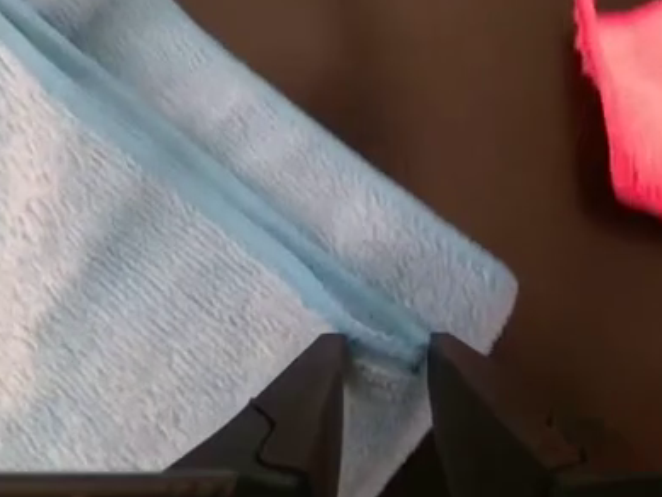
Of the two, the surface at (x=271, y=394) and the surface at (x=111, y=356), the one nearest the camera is the surface at (x=271, y=394).
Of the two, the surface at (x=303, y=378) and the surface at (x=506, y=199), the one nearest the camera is the surface at (x=303, y=378).
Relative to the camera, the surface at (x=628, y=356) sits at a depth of 119 mm.
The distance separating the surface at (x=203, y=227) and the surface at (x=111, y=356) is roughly 37 mm.
